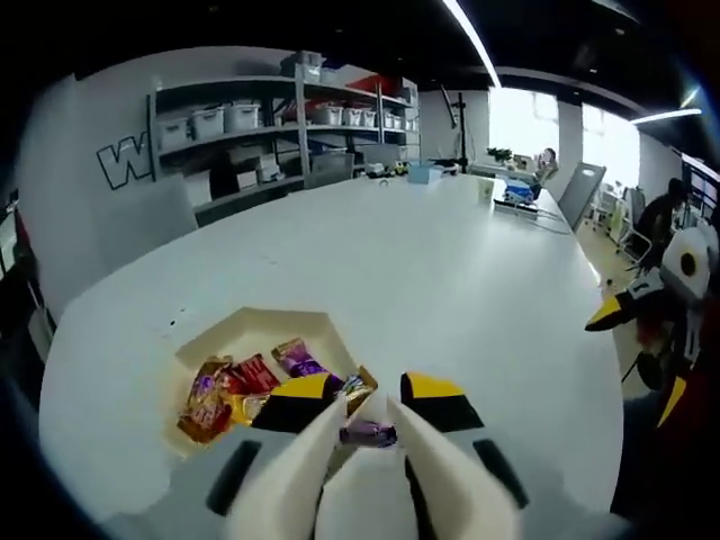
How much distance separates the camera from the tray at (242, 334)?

That's 25.7 cm.

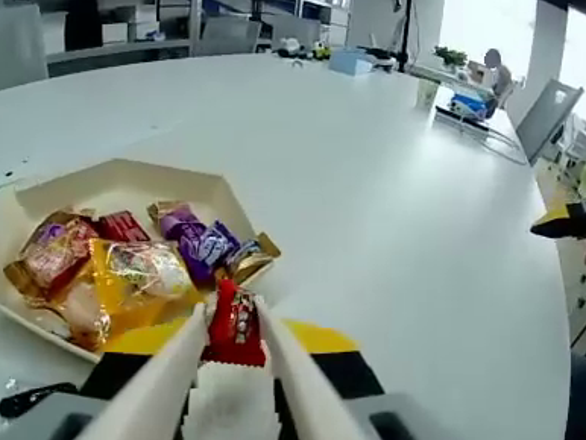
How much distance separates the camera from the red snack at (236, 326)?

That's 12.6 cm.

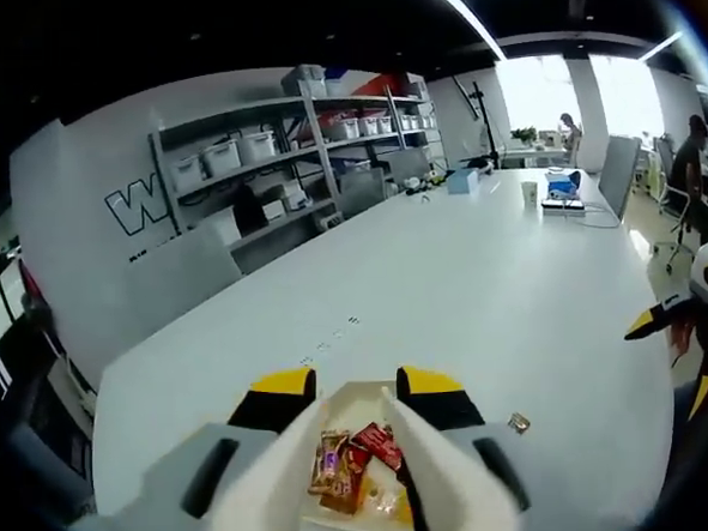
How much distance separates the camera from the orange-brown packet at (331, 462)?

That's 21.0 cm.

